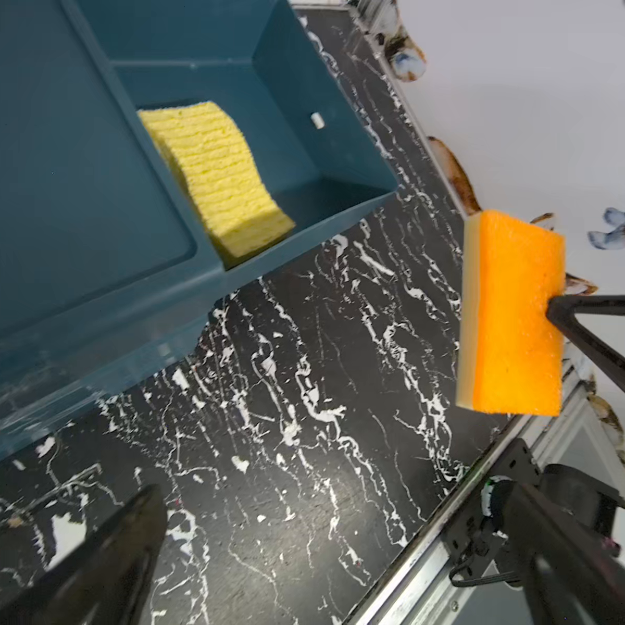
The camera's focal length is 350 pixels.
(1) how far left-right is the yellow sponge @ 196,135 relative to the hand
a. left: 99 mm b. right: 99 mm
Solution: a
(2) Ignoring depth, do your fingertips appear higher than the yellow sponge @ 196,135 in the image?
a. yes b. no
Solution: b
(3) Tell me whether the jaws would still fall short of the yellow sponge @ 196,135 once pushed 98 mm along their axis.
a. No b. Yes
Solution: b
